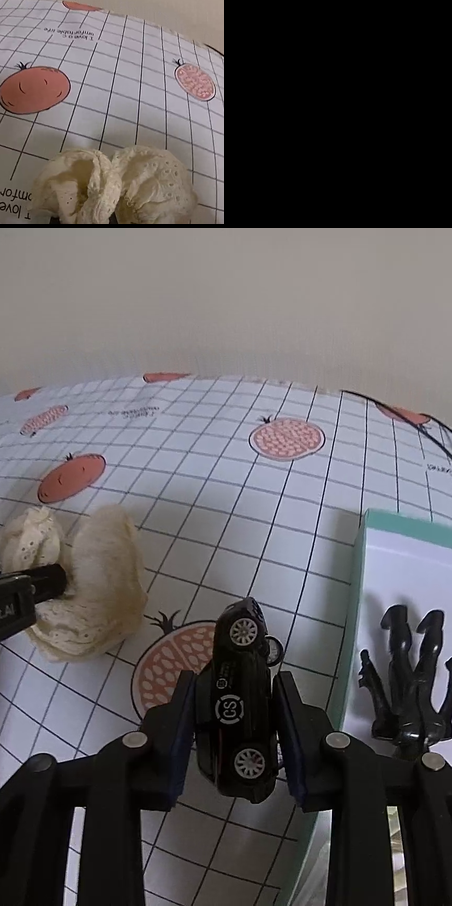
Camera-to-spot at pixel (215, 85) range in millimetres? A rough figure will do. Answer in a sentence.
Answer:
The camera is 272mm from the spot at pixel (215, 85).
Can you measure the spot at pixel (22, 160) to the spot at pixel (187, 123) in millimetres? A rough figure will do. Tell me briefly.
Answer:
About 163mm.
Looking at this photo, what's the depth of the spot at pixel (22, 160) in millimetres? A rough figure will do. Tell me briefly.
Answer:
146mm, roughly.
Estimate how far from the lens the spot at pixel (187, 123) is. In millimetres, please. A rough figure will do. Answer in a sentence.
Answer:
The spot at pixel (187, 123) sits about 211mm away.
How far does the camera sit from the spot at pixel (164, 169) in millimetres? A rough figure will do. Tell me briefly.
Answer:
Roughly 118mm from the viewpoint.
